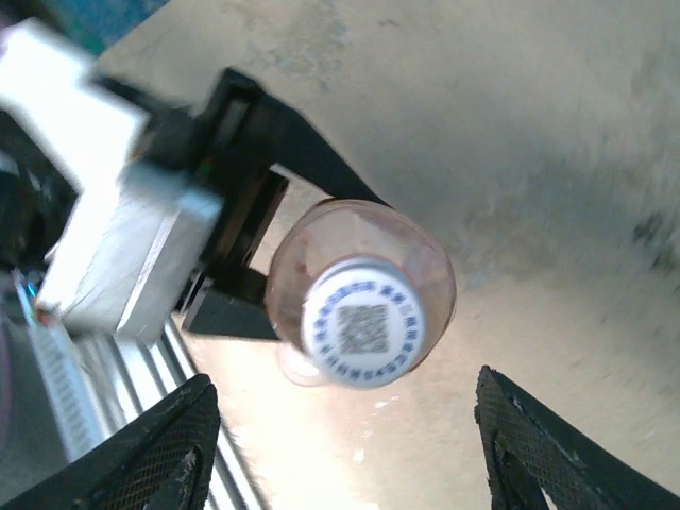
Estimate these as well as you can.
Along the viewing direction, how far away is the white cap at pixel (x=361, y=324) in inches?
about 3.9 in
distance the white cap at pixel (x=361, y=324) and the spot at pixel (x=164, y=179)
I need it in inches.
about 2.2 in
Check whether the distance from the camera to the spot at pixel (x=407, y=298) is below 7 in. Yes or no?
yes
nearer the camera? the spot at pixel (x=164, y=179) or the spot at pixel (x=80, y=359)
the spot at pixel (x=164, y=179)
